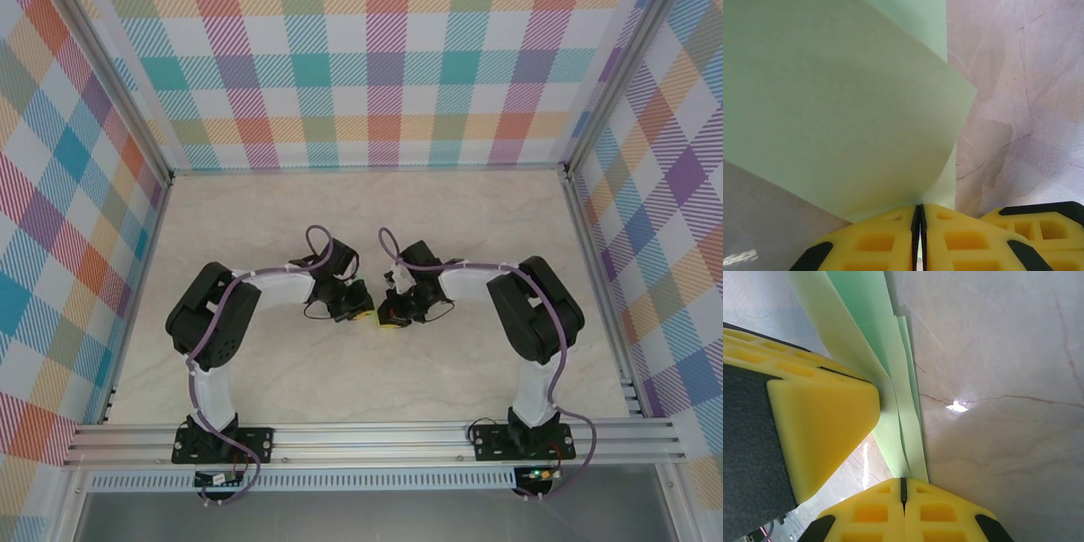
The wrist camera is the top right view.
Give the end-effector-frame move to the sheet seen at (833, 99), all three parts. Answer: Left 2.0cm, up 5.3cm, back 1.4cm.
